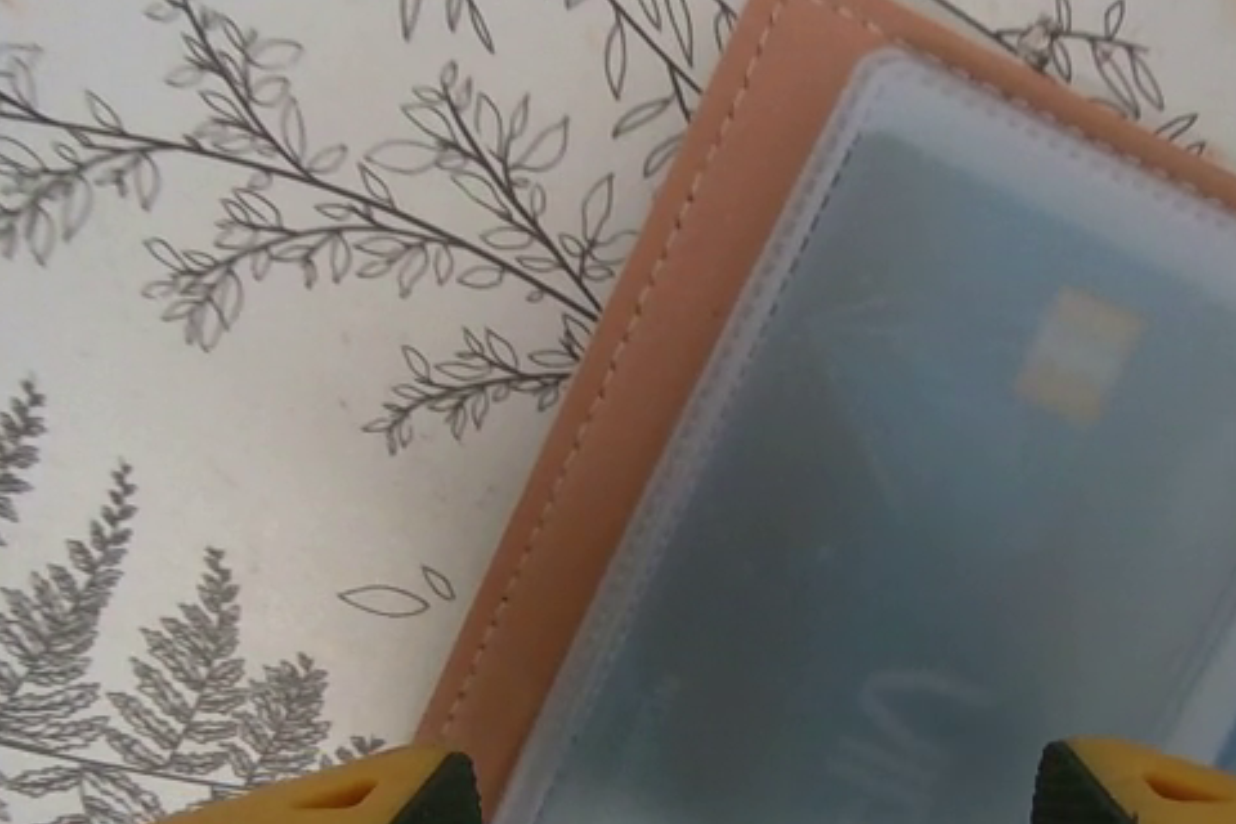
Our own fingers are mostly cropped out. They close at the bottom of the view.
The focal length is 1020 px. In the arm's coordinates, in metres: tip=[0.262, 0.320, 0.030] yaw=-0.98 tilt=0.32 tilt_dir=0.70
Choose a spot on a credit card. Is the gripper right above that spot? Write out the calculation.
Credit card: at (956, 477)
Going straight down, the gripper lands at: (761, 749)
Error right in the picture ≈ 0.019 m
Error up in the picture ≈ 0.028 m
Picture right, in the arm's axes = (cos(yaw), sin(yaw)) = (cos(-0.98), sin(-0.98)) = (0.557, -0.830)
Picture up, in the arm's axes = (-sin(yaw), cos(yaw)) = (0.830, 0.557)
Move = error right * picture right + error up * picture up = 0.019 * (0.557, -0.830) + 0.028 * (0.830, 0.557) = (0.034, 0.000) m
New position = tip + move = (0.262, 0.320) + (0.034, 0.000) = (0.296, 0.320) m
Distance to move = sqrt(0.034^2 + 0.000^2) = 0.034 m
Lined up (within 0.02 m)? 0.034 >= 0.02, so no
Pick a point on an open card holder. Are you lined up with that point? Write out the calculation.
Open card holder: at (650, 387)
Going straight down, the gripper lands at: (761, 749)
Error right in the picture ≈ -0.012 m
Error up in the picture ≈ 0.037 m
Picture right, in the arm's axes = (cos(yaw), sin(yaw)) = (cos(-0.98), sin(-0.98)) = (0.557, -0.830)
Picture up, in the arm's axes = (-sin(yaw), cos(yaw)) = (0.830, 0.557)
Move = error right * picture right + error up * picture up = -0.012 * (0.557, -0.830) + 0.037 * (0.830, 0.557) = (0.024, 0.031) m
New position = tip + move = (0.262, 0.320) + (0.024, 0.031) = (0.286, 0.351) m
Distance to move = sqrt(0.024^2 + 0.031^2) = 0.039 m
Lined up (within 0.02 m)? 0.039 >= 0.02, so no
